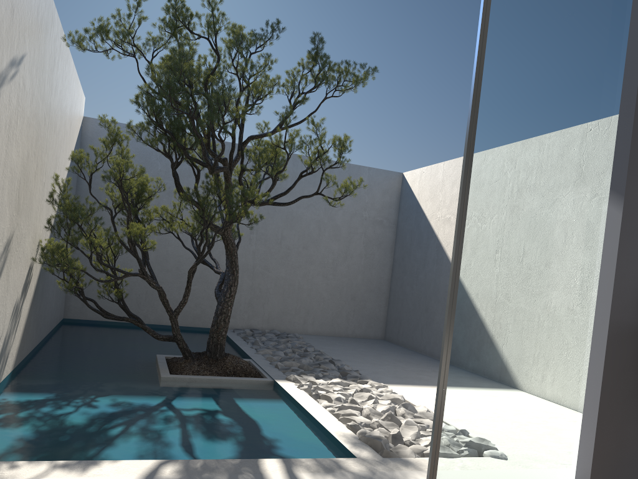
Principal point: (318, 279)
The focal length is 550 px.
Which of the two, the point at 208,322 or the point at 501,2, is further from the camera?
the point at 208,322

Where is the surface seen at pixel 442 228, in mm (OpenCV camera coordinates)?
(1722, -712, 7712)

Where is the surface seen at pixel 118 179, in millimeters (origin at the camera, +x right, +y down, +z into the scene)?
(-1608, -796, 4411)

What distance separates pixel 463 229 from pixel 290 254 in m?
5.93

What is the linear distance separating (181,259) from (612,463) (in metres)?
6.30

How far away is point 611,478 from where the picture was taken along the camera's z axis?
293 cm

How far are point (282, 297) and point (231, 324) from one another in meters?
0.88

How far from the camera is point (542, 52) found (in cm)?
278

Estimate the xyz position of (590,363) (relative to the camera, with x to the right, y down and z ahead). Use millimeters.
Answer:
(1457, 448, 2952)

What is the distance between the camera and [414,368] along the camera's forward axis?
6522 mm

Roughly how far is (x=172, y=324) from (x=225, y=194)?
1295 millimetres

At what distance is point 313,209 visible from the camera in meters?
8.57

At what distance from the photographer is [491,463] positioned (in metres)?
2.82

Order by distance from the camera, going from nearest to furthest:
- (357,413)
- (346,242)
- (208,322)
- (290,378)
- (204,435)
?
1. (204,435)
2. (357,413)
3. (290,378)
4. (208,322)
5. (346,242)

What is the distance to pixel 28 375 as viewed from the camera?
4.46 metres

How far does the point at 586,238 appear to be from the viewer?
2.93m

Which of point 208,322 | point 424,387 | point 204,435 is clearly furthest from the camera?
point 208,322

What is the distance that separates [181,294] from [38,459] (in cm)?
528

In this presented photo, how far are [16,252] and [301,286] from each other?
16.2 ft

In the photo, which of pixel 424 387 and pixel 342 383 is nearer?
pixel 342 383

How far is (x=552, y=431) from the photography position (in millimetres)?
2934

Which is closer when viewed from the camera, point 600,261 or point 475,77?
point 475,77

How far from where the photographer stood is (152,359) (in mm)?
5626
